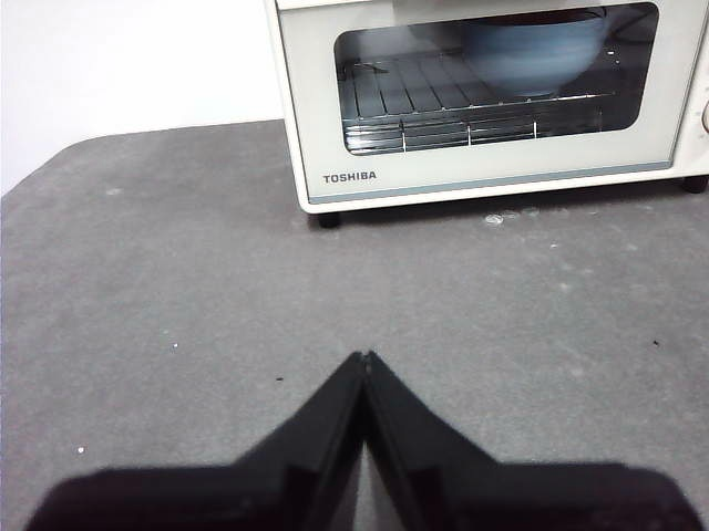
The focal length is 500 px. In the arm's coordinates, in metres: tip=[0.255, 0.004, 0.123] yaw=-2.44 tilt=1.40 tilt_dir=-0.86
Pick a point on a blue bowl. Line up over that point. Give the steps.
Blue bowl: at (523, 60)
Going straight down, the gripper lands: below the picture
Gap right in the picture: about 0.119 m
Gap up in the picture: about 0.288 m
Picture right, in the arm's axes = (cos(yaw), sin(yaw)) = (cos(-2.44), sin(-2.44)) = (-0.764, -0.645)
Picture up, in the arm's axes = (-sin(yaw), cos(yaw)) = (0.645, -0.764)
Move = gap right * picture right + gap up * picture up = 0.119 * (-0.764, -0.645) + 0.288 * (0.645, -0.764) = (0.095, -0.297) m
Target = tip + move = (0.255, 0.004) + (0.095, -0.297) = (0.350, -0.293) m
Length of the move = sqrt(0.095^2 + (-0.297)^2) = 0.312 m
Lined up before the move (within 0.02 m)? 0.312 >= 0.02, so no
